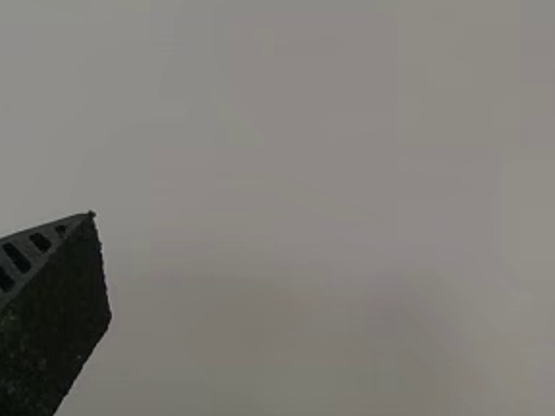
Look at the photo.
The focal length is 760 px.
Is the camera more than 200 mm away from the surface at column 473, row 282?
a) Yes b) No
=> a
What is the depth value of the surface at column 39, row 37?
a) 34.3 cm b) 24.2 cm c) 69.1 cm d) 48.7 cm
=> d
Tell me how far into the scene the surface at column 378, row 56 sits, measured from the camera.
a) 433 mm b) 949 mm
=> a
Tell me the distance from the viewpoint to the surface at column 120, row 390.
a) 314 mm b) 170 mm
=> a
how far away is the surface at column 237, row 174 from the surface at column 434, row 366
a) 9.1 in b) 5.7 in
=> b
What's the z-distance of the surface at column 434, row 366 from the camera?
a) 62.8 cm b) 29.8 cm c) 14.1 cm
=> b
